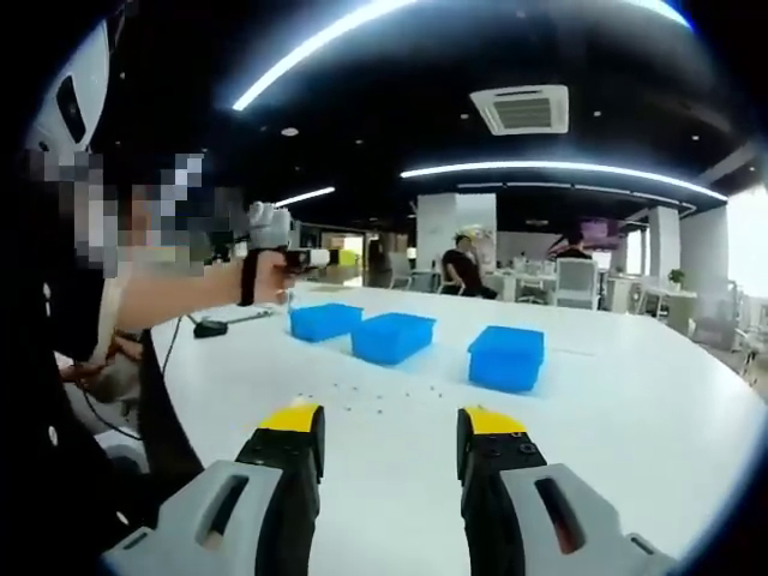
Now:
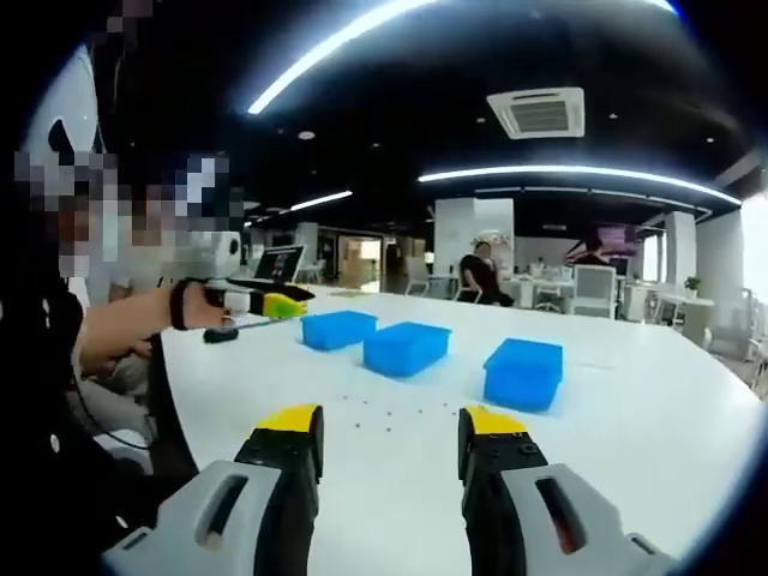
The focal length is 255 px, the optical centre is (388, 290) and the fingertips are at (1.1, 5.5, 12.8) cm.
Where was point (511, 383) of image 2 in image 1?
[495, 367]
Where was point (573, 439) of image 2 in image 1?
[556, 422]
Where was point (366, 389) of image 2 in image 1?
[355, 376]
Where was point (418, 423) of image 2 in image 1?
[407, 407]
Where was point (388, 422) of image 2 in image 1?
[378, 406]
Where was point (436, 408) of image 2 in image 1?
[423, 392]
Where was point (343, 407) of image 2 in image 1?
[334, 394]
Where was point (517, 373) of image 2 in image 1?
[500, 358]
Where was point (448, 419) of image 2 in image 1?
[435, 401]
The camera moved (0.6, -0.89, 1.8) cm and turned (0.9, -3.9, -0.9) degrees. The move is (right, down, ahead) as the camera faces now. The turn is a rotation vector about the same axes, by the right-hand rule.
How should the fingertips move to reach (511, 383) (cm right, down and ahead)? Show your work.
Match in image 1: (495, 367)
Lens distortion: too large to triangulate
Depth by eye ≈ 31.3 cm
Right of the camera ≈ 17.3 cm
Down from the camera ≈ 13.1 cm
From the fingertips = (right, down, depth) - fingertips = (17.3, 13.1, 31.3) - (1.1, 5.5, 12.8) = (16.2, 7.6, 18.5) cm
Would the fingertips close on that exact spot? no
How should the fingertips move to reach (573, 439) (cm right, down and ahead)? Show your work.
Match in image 1: (556, 422)
Lens distortion: too large to triangulate
Depth by eye ≈ 21.2 cm
Right of the camera ≈ 22.8 cm
Down from the camera ≈ 18.5 cm
From the fingertips = (right, down, depth) - fingertips = (22.8, 18.5, 21.2) - (1.1, 5.5, 12.8) = (21.7, 13.0, 8.4) cm
Would the fingertips close on that exact spot? no
